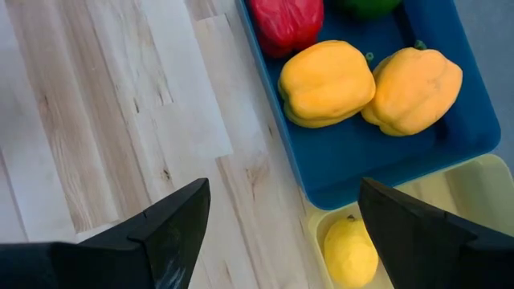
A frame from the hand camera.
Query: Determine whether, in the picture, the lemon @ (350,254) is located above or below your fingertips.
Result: Below.
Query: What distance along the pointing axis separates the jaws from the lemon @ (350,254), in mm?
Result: 90 millimetres.
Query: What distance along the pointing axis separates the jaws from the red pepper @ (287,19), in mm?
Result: 153 millimetres.
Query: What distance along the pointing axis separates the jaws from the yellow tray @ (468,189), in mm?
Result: 145 millimetres.
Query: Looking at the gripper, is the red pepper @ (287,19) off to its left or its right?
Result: Right.
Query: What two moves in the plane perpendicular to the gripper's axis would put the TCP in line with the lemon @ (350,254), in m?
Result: Right 0.070 metres and down 0.117 metres.
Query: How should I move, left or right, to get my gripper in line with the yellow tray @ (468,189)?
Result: Right.
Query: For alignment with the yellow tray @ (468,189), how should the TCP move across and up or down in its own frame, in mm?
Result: Right 209 millimetres and down 82 millimetres.
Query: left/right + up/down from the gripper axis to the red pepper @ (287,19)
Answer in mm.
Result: Right 12 millimetres and up 81 millimetres.
